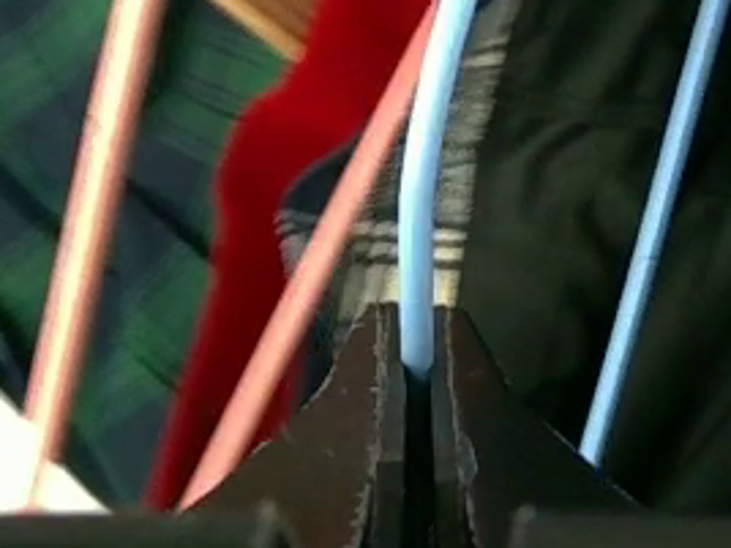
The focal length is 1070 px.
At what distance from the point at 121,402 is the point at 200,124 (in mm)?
149

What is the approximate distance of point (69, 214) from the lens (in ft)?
1.834

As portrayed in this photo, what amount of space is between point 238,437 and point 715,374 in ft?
0.345

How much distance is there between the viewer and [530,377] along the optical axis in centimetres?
25.3

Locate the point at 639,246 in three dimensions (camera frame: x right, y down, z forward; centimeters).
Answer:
(6.2, -0.6, 24.0)

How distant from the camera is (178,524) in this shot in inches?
1.41

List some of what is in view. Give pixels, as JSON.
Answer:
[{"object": "blue hanger", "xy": [421, 208]}]

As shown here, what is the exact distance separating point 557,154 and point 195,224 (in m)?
0.338

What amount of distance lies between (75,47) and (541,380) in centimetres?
36.8

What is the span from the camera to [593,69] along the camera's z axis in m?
0.240

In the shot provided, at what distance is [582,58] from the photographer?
0.240 m

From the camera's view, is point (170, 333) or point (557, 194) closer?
point (557, 194)

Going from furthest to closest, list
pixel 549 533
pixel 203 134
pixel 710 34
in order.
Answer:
1. pixel 203 134
2. pixel 710 34
3. pixel 549 533

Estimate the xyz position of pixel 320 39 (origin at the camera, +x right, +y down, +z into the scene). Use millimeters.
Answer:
(-13, -69, 310)

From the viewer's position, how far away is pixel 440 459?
0.094 metres

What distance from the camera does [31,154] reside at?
0.548m

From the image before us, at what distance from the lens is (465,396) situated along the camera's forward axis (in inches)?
4.19

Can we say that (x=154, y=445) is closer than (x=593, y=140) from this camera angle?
No
